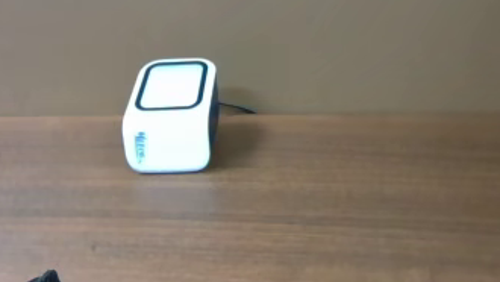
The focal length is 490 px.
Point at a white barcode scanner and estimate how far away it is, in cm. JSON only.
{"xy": [170, 123], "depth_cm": 50.2}
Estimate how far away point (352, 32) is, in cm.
59.8
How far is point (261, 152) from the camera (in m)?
0.56
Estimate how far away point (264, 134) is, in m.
0.60
